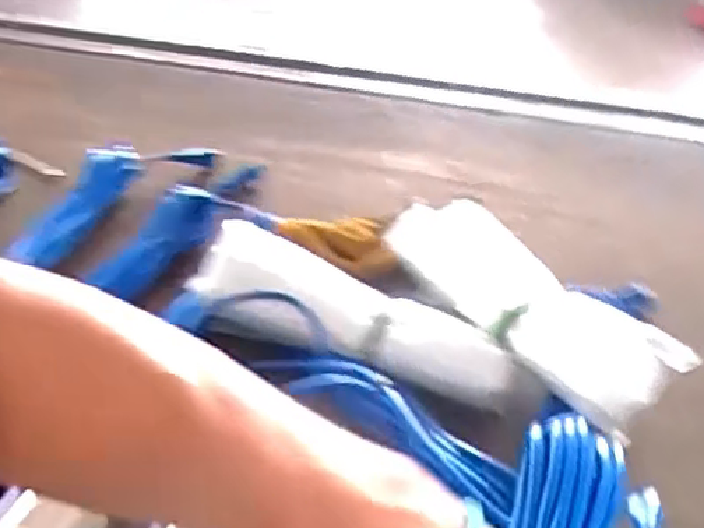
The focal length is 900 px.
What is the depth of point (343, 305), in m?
0.867
